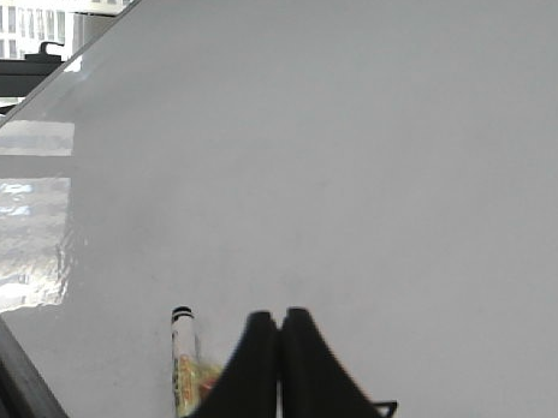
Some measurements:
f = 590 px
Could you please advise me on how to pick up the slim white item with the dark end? Please grasp it gently around the middle of its barrel so that it doesn't roll or slip away.
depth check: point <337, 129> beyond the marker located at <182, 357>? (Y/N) Y
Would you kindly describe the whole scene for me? A large, smooth, pale grey-white surface fills most of the view, with bright reflections on its left side. Near the bottom are a slim white marker with a dark end and the dark fingers of a gripper, with something reddish and yellowish partly hidden behind them. A dark object and a bright, striped background are visible in the top left corner.
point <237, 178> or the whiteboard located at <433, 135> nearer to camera The whiteboard located at <433, 135>
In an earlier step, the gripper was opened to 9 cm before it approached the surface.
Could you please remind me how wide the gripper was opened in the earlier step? 9 cm
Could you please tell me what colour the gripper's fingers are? Black or very dark
